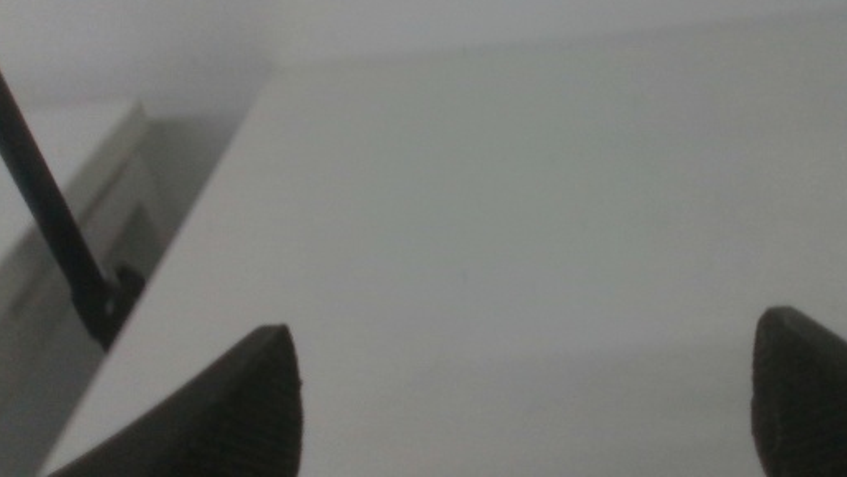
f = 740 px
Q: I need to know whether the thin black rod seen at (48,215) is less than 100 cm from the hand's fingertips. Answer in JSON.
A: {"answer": true}
